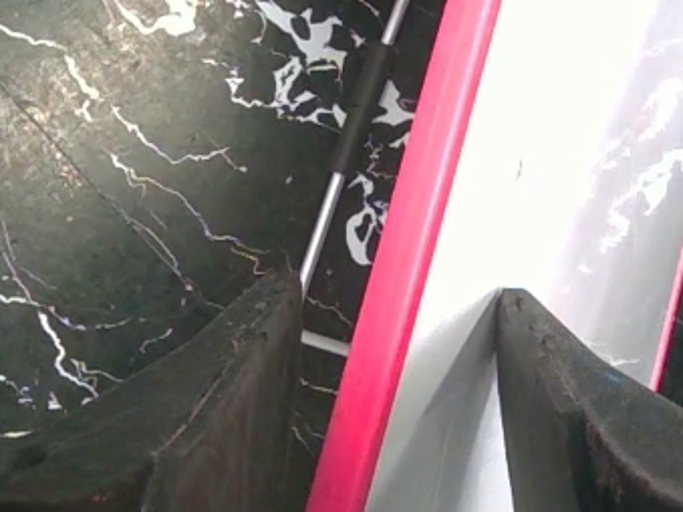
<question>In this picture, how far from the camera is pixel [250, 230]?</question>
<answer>approx. 33.0 centimetres</answer>
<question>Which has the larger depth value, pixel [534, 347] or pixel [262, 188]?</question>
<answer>pixel [262, 188]</answer>
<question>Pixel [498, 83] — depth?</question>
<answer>approx. 11.7 centimetres</answer>
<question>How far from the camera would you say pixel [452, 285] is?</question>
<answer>approx. 11.9 centimetres</answer>
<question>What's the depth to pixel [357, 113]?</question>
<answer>approx. 33.6 centimetres</answer>
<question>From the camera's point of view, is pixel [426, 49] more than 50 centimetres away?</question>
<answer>no</answer>
